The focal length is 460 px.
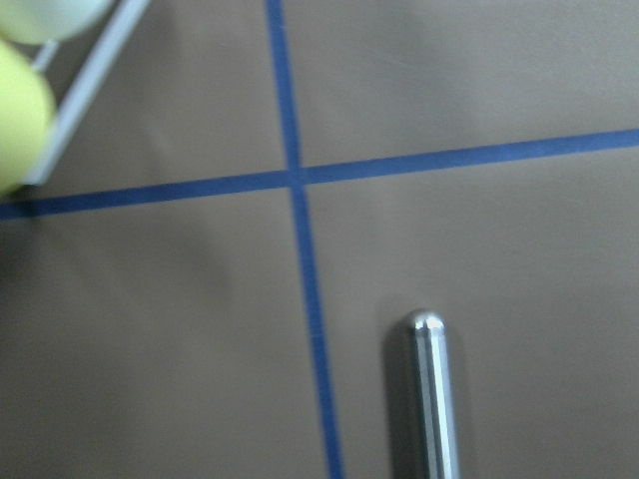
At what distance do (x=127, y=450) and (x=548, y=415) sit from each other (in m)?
0.25

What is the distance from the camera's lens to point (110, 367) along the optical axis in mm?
281

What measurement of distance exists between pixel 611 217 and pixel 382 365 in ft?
0.51

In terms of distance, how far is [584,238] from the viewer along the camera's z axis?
10.39 inches

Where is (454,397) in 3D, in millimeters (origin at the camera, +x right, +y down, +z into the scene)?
(78, 91, 270)

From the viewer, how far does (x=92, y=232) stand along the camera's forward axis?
277 millimetres

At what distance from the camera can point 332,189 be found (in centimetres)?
26.9

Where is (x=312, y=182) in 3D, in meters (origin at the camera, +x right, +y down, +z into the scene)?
(-0.005, -0.035, 0.269)

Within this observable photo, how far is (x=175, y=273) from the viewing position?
0.905 feet

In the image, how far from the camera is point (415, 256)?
0.27 m

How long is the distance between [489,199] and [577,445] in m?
0.15

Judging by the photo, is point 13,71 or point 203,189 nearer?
point 13,71

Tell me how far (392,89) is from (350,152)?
1.67 inches

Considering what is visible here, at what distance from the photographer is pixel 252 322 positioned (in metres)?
0.28

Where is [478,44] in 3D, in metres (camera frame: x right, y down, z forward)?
(0.089, -0.111, 0.260)

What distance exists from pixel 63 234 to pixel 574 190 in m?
0.30

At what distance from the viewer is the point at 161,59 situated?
26.9 cm

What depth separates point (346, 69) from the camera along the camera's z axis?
0.27 metres

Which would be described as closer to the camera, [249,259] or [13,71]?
[13,71]

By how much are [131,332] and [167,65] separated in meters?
0.16

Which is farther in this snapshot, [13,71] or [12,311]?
[12,311]
